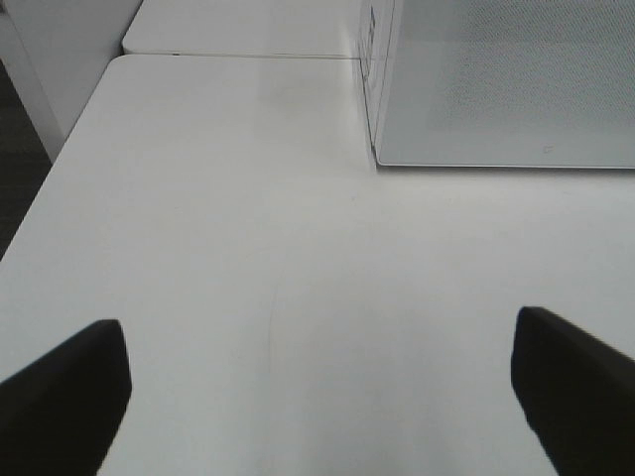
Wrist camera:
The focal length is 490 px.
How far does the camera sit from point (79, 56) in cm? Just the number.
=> 59.1
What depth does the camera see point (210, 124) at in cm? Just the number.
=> 58.1
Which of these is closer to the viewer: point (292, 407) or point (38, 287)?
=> point (292, 407)
